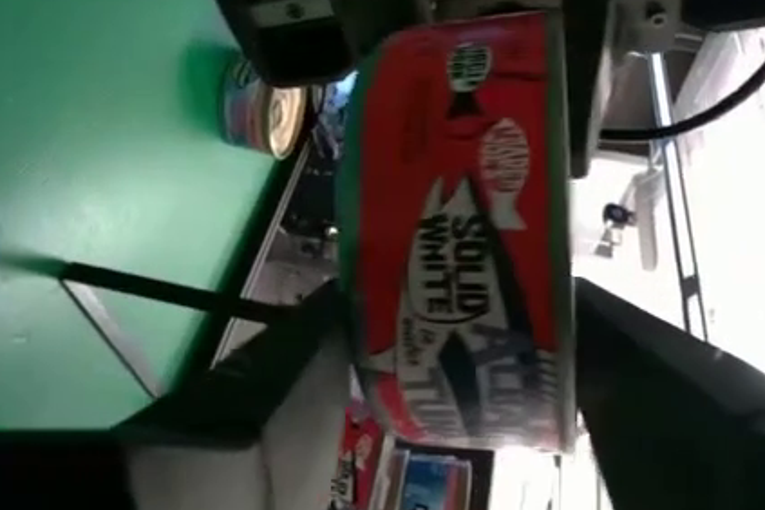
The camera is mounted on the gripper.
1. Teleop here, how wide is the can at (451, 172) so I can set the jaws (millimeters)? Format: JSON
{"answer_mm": 35}
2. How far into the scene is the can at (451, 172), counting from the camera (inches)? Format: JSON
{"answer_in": 3.6}
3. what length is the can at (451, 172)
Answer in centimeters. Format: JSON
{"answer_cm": 7.3}
